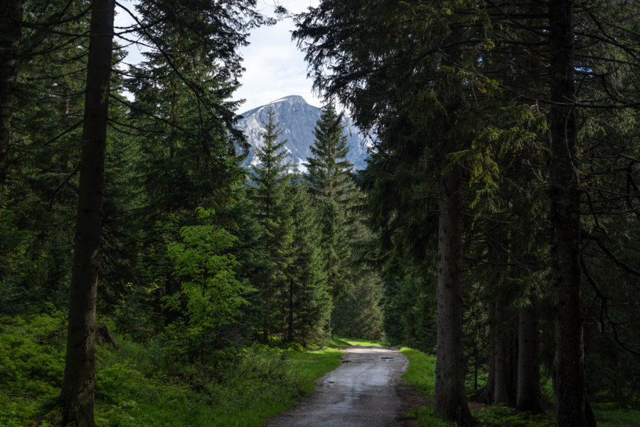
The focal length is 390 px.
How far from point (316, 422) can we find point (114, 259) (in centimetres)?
1004

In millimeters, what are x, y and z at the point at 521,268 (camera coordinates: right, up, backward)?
(5821, -1591, -11156)

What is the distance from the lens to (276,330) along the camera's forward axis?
32.8m

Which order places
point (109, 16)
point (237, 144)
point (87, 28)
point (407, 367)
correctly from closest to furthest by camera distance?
1. point (109, 16)
2. point (237, 144)
3. point (87, 28)
4. point (407, 367)

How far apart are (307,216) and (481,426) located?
2489 cm

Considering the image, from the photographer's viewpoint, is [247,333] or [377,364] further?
[377,364]

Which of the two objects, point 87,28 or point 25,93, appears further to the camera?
point 87,28

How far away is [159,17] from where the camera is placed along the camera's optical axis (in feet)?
25.4

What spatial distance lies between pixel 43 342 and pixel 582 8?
41.2 ft

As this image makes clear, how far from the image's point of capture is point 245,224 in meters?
18.7

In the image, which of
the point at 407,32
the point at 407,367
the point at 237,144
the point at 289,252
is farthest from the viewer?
the point at 289,252

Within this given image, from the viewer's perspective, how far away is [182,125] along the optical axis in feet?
52.2

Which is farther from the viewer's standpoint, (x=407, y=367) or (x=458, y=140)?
(x=407, y=367)

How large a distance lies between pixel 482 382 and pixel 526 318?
58.4 feet

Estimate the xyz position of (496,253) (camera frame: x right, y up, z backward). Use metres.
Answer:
(5.29, -1.21, -11.62)

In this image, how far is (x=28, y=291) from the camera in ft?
39.1

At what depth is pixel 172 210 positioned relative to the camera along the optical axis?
16484mm

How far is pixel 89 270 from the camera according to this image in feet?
20.3

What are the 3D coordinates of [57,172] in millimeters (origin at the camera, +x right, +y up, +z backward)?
(-5610, 873, -8250)

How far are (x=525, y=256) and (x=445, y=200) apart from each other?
3.48 m

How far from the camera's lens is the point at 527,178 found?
8945mm

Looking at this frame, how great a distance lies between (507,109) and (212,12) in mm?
6215

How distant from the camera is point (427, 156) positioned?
31.0 feet
